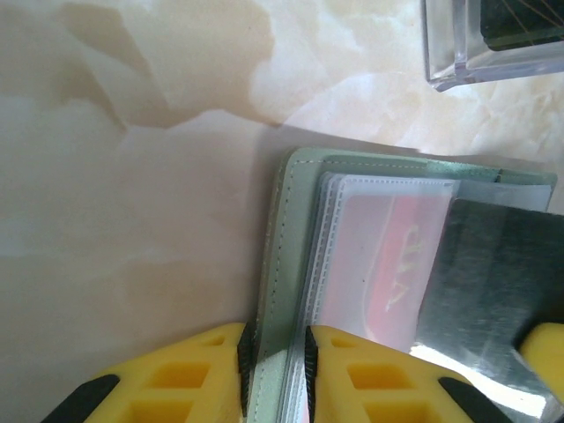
Input: The grey-green bifold card holder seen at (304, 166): lateral and vertical shift needed to align the TCP, in metres?
Output: 0.006 m right and 0.044 m up
Input: The grey-green bifold card holder — how far ahead of the fingertips along the approach axis, in metres?
Output: ~0.014 m
